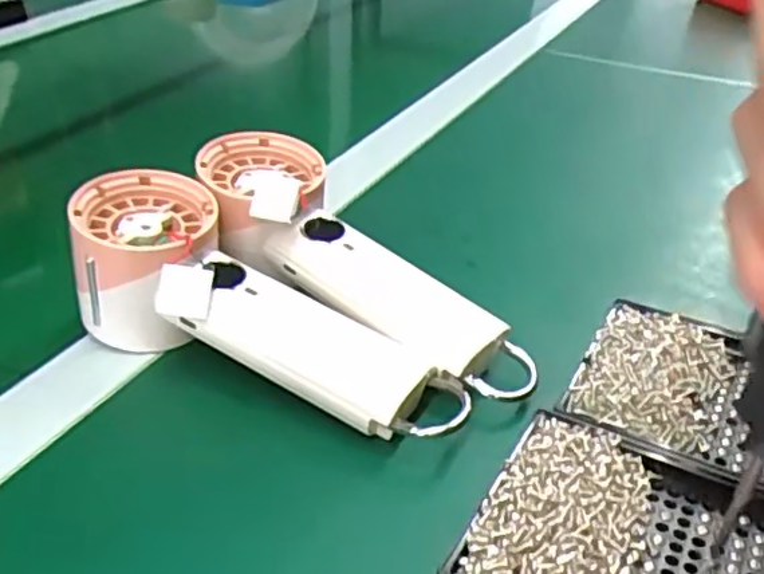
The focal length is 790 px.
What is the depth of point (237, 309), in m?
0.314
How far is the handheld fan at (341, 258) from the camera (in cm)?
36.5
